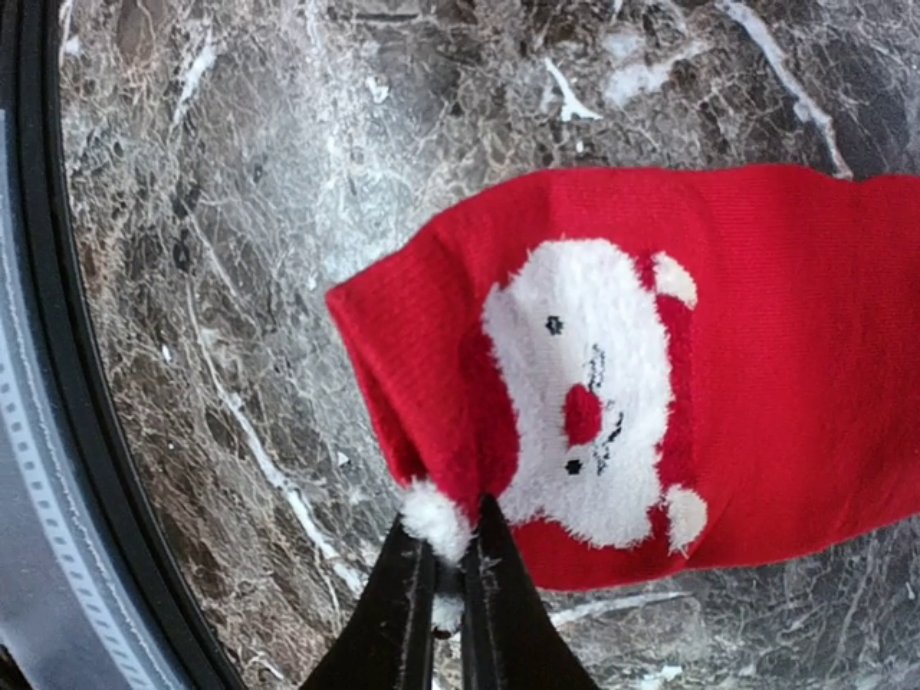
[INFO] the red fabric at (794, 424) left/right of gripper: right
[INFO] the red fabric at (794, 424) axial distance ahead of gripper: 0.8 centimetres
